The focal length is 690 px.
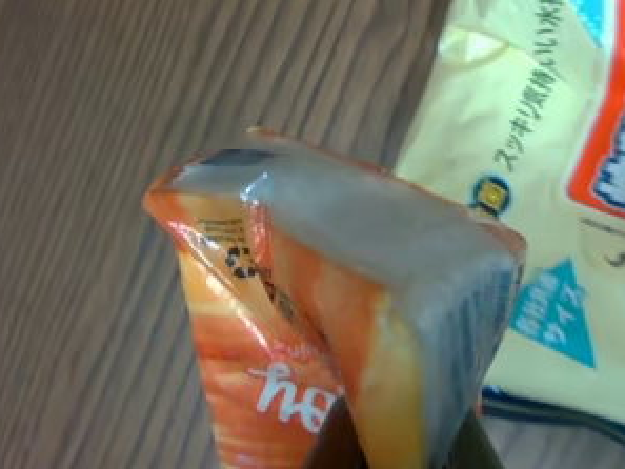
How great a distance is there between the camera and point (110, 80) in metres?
0.265

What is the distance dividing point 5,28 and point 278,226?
232mm

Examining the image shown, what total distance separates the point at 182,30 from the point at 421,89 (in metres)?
0.093

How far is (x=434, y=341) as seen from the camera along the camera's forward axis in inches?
3.05

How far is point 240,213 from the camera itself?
0.100 m

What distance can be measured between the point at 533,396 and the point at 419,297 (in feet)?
0.424

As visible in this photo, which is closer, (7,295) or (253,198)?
(253,198)

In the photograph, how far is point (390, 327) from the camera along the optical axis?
0.247 feet

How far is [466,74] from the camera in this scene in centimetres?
21.0

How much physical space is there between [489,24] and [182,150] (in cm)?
12.0

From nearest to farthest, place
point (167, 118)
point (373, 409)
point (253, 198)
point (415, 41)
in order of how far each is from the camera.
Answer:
1. point (373, 409)
2. point (253, 198)
3. point (415, 41)
4. point (167, 118)

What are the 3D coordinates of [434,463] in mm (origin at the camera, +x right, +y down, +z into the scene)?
(14, 26, 77)

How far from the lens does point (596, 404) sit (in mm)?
185

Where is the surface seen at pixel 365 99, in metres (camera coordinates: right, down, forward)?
(0.019, -0.047, 0.238)

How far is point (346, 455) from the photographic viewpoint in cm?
7.8

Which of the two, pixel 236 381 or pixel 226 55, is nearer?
pixel 236 381

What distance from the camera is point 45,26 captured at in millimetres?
274

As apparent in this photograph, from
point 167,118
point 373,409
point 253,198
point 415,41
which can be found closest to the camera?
point 373,409

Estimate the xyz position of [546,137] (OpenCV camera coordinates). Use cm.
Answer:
(7.2, -3.0, 20.2)

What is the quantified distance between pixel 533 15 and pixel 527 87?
0.072 ft

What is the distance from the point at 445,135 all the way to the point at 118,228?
0.128 metres

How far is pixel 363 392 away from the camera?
0.077 m
